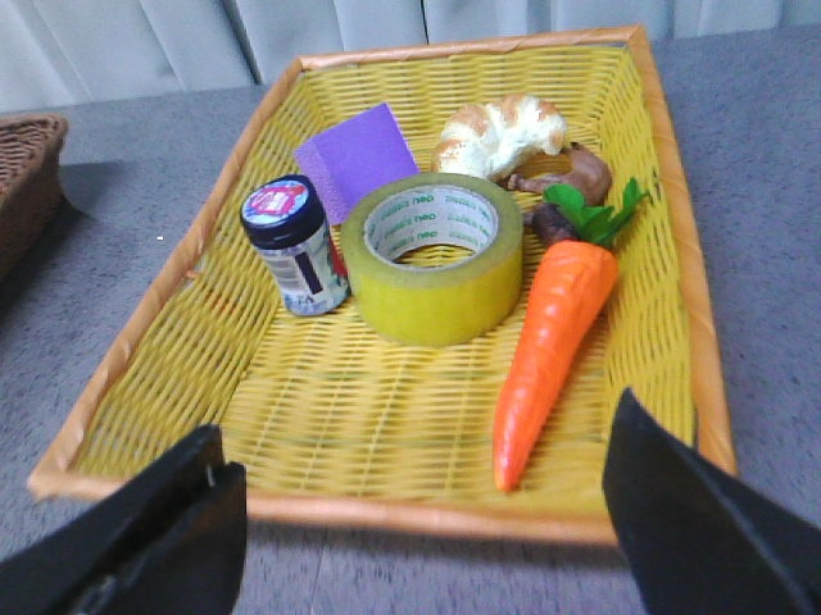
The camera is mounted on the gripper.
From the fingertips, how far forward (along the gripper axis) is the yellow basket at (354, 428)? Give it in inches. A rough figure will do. The forward offset of the yellow basket at (354, 428) from the gripper's fingertips along the approach axis is 8 inches.
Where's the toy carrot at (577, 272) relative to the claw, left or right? To reach the toy carrot at (577, 272), the hand has to go right.
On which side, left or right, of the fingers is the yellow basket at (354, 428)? To bring the tool in line with the yellow basket at (354, 428), nudge it left.
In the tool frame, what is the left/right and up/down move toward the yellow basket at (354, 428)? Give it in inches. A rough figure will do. The in-plane displacement from the gripper axis to the yellow basket at (354, 428) amounts to 1 inch to the left and 5 inches down.
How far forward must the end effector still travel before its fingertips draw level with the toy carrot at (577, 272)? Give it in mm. Along where the gripper points, the separation between its tips and the toy carrot at (577, 272) is 219 millimetres.
